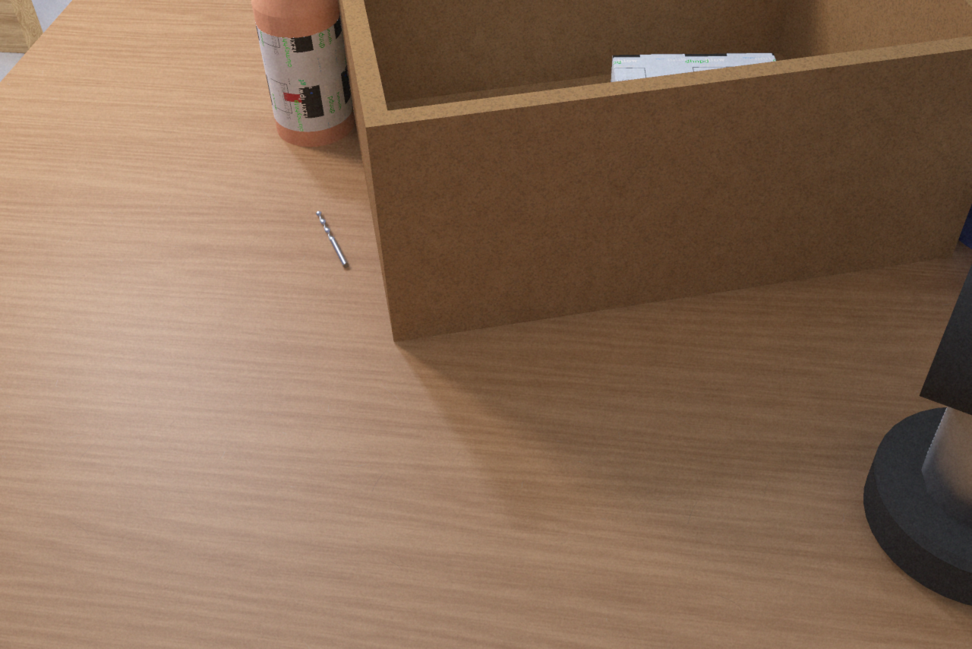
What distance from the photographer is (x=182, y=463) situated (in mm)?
629

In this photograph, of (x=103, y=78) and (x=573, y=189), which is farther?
(x=103, y=78)

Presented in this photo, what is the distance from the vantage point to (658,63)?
0.814 metres

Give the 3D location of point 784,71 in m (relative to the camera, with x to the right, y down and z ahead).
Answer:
(0.174, -0.147, 0.605)

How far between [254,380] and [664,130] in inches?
11.94

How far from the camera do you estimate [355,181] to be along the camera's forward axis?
0.825 meters

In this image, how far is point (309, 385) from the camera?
0.671 meters

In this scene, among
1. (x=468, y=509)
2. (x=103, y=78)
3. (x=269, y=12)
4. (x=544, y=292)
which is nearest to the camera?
(x=468, y=509)

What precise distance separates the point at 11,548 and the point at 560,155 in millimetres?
387

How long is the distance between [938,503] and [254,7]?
58.6 centimetres

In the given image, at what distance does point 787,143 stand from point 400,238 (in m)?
0.245

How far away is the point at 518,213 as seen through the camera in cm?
63.9

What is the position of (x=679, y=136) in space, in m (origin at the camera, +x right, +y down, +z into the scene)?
(0.115, -0.112, 0.621)

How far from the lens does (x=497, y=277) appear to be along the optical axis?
67.3 centimetres

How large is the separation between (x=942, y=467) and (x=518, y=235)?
276 millimetres

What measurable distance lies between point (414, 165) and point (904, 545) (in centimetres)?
33.8

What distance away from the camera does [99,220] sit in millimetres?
799

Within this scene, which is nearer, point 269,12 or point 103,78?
point 269,12

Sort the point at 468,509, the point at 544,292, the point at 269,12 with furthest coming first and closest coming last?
the point at 269,12, the point at 544,292, the point at 468,509

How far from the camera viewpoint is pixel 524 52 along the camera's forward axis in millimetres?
889

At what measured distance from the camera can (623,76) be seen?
802mm

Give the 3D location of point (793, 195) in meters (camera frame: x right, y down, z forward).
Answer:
(0.199, -0.083, 0.671)

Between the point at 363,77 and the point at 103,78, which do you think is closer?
the point at 363,77
